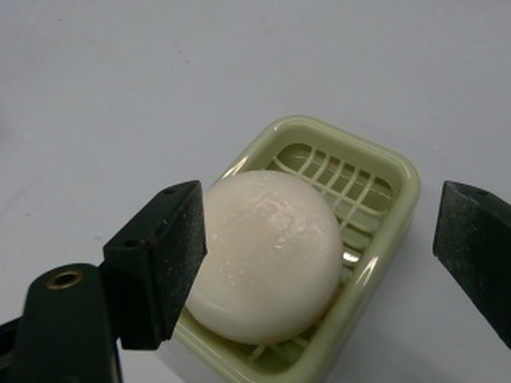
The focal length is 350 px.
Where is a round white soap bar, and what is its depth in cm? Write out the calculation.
Position in the image: (267, 280)
Edges: (254, 344), (282, 174)
Apparent size = √((282 − 254)² + (344 − 174)²) = 172 px
Physical size ≈ 6.4 cm
Depth = focal length × physical size / apparent size = 350 × 6.4 / 172 = 13.0 cm
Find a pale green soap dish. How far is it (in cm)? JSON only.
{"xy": [361, 176], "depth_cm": 17.8}
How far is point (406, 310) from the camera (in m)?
0.16
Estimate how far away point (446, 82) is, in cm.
23.4
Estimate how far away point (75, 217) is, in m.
0.20
